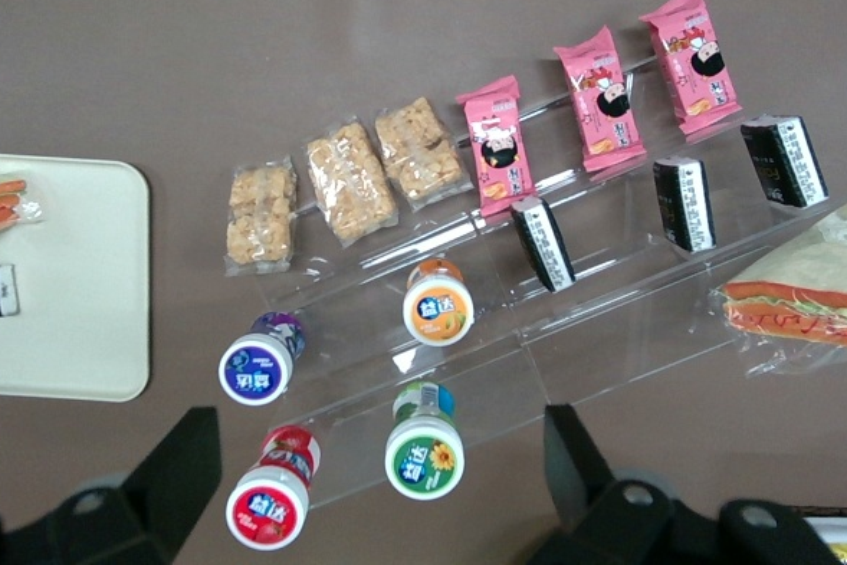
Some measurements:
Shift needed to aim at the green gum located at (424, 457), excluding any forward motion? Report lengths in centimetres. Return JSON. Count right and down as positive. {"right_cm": 1.1, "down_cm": 13.7}
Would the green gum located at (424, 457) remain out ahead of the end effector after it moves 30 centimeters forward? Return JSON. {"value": false}
